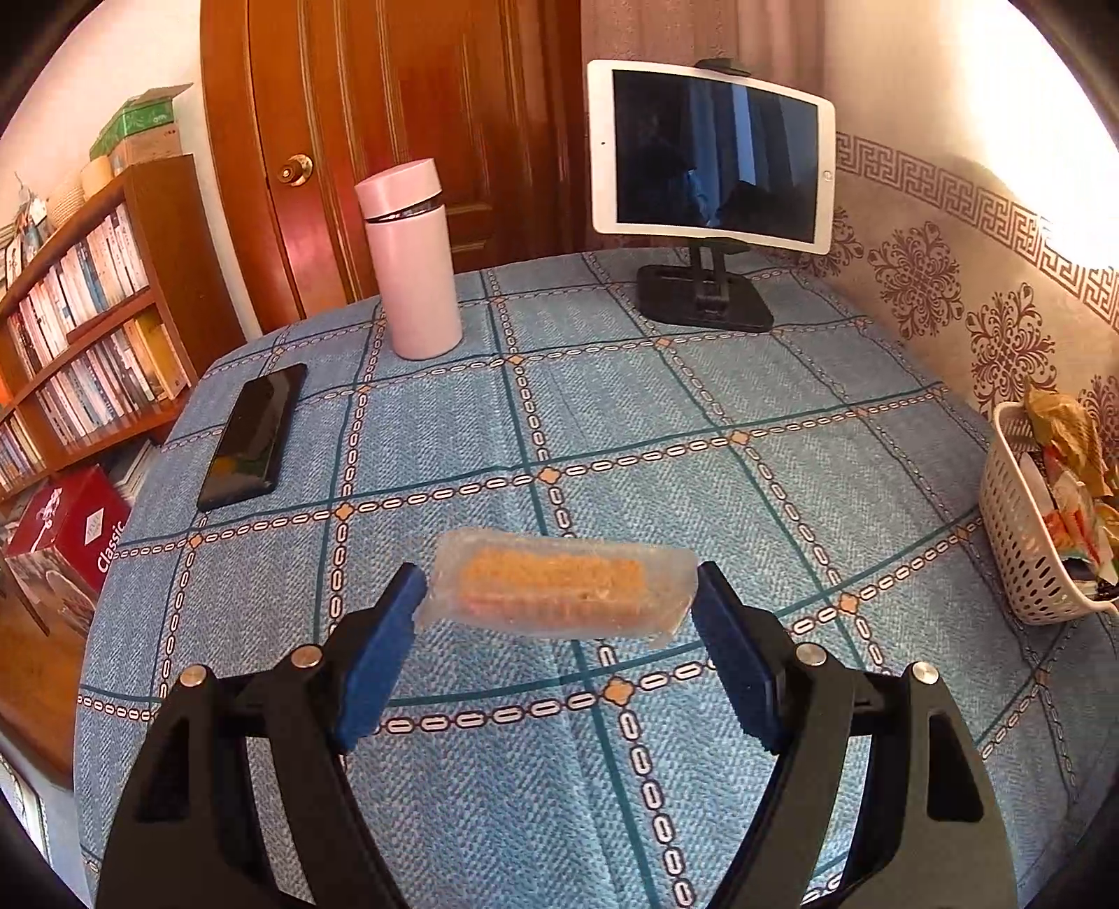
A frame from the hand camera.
will need to grip the wrapped wafer snack, how wide is it
(in mm) Roughly is fine. Tell me briefly. Probably around 26mm.
Depth-wise, which is further back, the wrapped wafer snack or the blue tablecloth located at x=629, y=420? Tell me briefly. Looks like the blue tablecloth.
